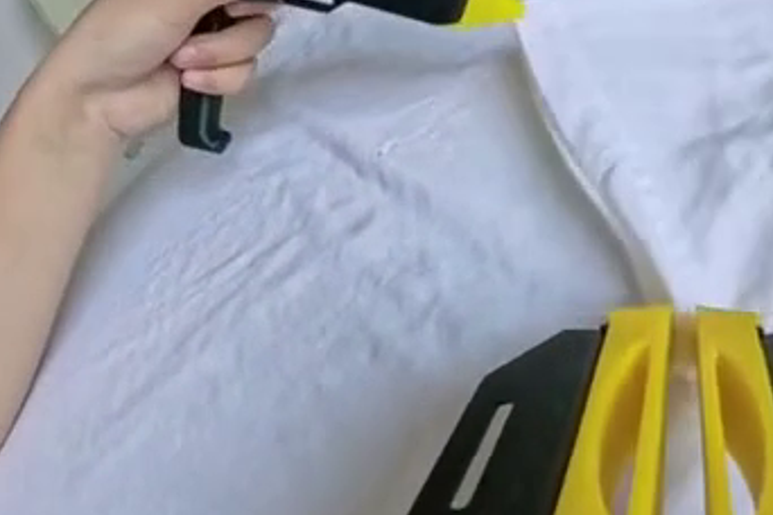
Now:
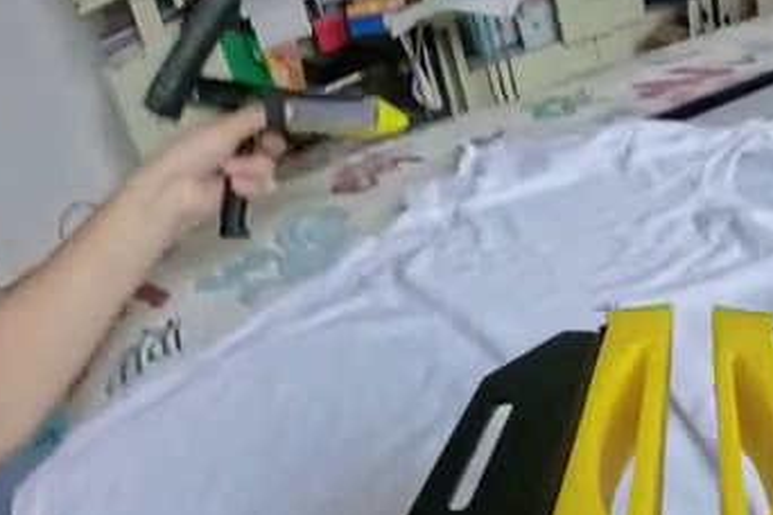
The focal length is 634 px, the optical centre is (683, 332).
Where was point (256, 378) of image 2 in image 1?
[129, 232]
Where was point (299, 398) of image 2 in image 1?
[164, 243]
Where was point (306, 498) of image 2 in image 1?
[163, 347]
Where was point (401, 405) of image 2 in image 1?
[253, 229]
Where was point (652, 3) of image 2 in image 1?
out of view
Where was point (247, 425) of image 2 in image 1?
[118, 284]
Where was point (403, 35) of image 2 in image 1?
out of view
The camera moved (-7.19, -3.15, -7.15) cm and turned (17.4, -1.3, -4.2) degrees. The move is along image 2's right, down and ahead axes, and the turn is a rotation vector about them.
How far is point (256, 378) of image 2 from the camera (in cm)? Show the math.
In image 1: (129, 232)
Lens distortion: too large to triangulate
Depth by eye ≈ 53.4 cm
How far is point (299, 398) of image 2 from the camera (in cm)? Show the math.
In image 1: (164, 243)
Lens distortion: too large to triangulate
Depth by eye ≈ 50.2 cm
